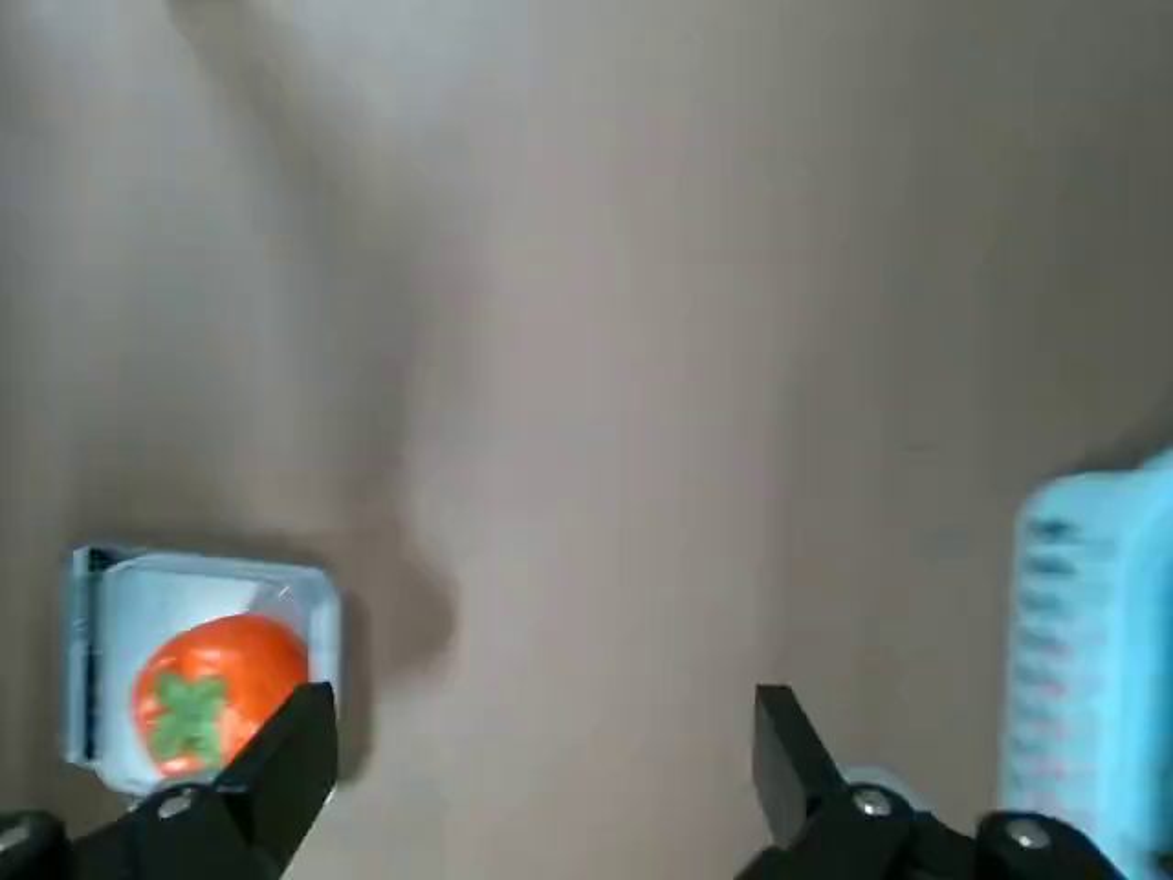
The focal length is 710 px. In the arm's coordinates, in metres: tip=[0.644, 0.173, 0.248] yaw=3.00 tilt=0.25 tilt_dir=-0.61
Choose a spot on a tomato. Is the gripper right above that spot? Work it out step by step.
Tomato: at (226, 673)
Where the gripper would land: (674, 541)
Gap right in the picture ≈ -0.206 m
Gap up in the picture ≈ -0.057 m
Picture right, in the arm's axes = (cos(yaw), sin(yaw)) = (cos(3.00), sin(3.00)) = (-0.990, 0.141)
Picture up, in the arm's axes = (-sin(yaw), cos(yaw)) = (-0.141, -0.990)
Move = gap right × picture right + gap up × picture up = -0.206 × (-0.990, 0.141) + (-0.057) × (-0.141, -0.990) = (0.212, 0.027) m
Target = tip + move = (0.644, 0.173) + (0.212, 0.027) = (0.856, 0.200) m
Distance to move = √(0.212² + 0.027²) = 0.214 m
Lined up (within 0.02 m)? 0.214 ≥ 0.02, so no
